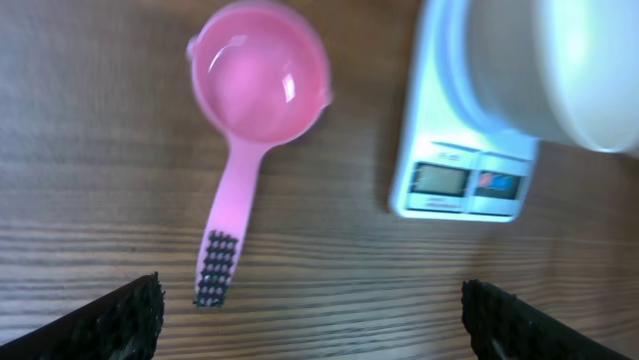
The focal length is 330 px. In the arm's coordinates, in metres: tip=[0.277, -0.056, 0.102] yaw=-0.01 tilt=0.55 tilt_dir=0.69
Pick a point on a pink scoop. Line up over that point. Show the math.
Pink scoop: at (261, 73)
Going straight down, the gripper lands at: (248, 225)
Error right in the picture ≈ 0.015 m
Error up in the picture ≈ 0.087 m
Picture right, in the arm's axes = (cos(yaw), sin(yaw)) = (cos(-0.01), sin(-0.01)) = (1.000, -0.010)
Picture up, in the arm's axes = (-sin(yaw), cos(yaw)) = (0.010, 1.000)
Move = error right * picture right + error up * picture up = 0.015 * (1.000, -0.010) + 0.087 * (0.010, 1.000) = (0.016, 0.087) m
New position = tip + move = (0.277, -0.056) + (0.016, 0.087) = (0.293, 0.031) m
Distance to move = sqrt(0.016^2 + 0.087^2) = 0.088 m
Lined up to begin with (within 0.02 m)? 0.088 >= 0.02, so no
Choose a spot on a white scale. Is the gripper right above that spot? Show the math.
White scale: at (466, 156)
Going straight down, the gripper lands at: (248, 225)
Error right in the picture ≈ 0.183 m
Error up in the picture ≈ 0.036 m
Picture right, in the arm's axes = (cos(yaw), sin(yaw)) = (cos(-0.01), sin(-0.01)) = (1.000, -0.010)
Picture up, in the arm's axes = (-sin(yaw), cos(yaw)) = (0.010, 1.000)
Move = error right * picture right + error up * picture up = 0.183 * (1.000, -0.010) + 0.036 * (0.010, 1.000) = (0.183, 0.034) m
New position = tip + move = (0.277, -0.056) + (0.183, 0.034) = (0.460, -0.022) m
Distance to move = sqrt(0.183^2 + 0.034^2) = 0.186 m
Lined up (within 0.02 m)? 0.186 >= 0.02, so no
